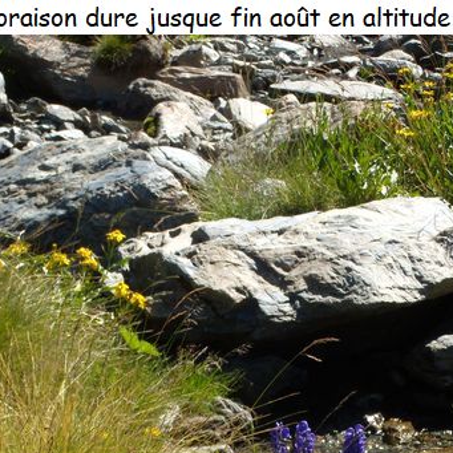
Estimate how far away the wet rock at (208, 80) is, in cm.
940.0
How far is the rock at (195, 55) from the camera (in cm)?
920.0
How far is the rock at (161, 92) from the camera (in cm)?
840.0
